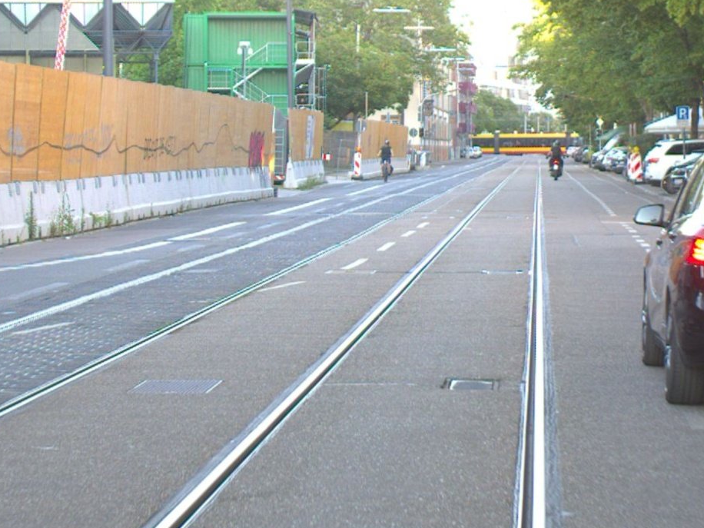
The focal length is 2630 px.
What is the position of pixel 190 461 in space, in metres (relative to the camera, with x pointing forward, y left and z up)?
(12.64, 0.77, -0.94)

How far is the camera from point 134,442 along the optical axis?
13.4 m

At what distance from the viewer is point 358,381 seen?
16.9m

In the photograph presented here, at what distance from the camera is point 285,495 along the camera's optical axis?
37.5 ft

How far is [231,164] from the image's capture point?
7008 cm

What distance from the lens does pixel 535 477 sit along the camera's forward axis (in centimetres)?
1208

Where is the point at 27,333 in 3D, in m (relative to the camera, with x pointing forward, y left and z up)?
(21.18, 2.61, -0.55)

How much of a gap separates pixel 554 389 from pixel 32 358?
429cm

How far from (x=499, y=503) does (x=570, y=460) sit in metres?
1.43

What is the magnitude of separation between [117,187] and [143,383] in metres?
35.0

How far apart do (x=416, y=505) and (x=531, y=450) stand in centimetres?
210

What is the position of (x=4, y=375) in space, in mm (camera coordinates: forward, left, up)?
(17435, 2302, -729)

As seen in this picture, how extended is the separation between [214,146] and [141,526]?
184 feet

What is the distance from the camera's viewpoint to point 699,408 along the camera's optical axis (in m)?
15.4

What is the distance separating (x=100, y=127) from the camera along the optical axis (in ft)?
163

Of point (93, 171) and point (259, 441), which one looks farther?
point (93, 171)

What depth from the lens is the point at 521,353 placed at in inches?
750

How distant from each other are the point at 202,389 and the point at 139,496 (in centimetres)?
496

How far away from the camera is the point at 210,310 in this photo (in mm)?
24039
